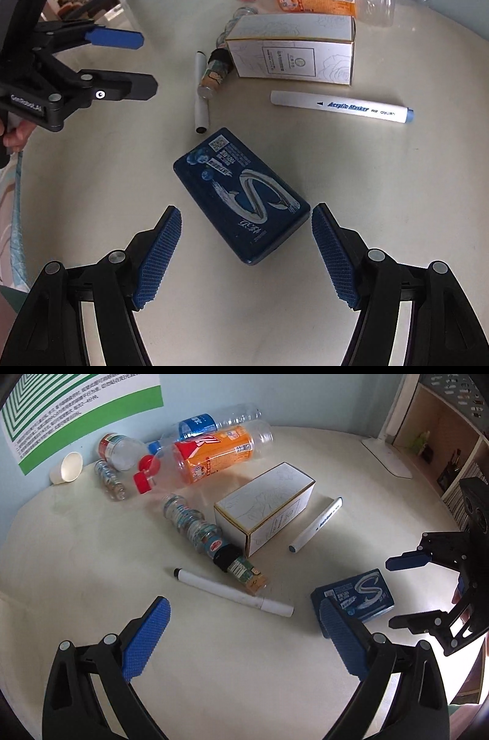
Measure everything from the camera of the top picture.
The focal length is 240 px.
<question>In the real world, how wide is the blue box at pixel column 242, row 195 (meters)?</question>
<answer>0.049 m</answer>
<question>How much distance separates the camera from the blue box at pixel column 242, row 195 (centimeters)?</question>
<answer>14.3 cm</answer>
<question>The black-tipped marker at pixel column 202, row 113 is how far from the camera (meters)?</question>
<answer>0.207 m</answer>
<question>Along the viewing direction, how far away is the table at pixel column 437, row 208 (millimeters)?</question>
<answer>122 mm</answer>
